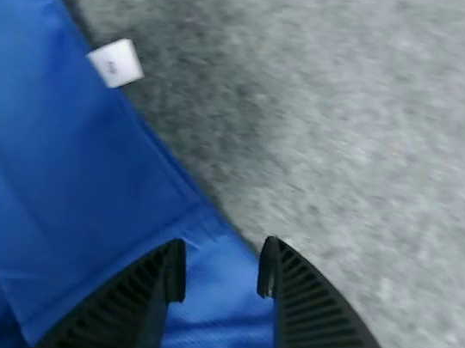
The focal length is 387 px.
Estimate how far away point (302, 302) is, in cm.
9.8
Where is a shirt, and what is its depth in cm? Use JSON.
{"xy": [65, 191], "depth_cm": 15.4}
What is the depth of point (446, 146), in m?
0.181
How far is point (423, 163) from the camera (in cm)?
17.8
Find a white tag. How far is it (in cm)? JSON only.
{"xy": [114, 63], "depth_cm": 16.0}
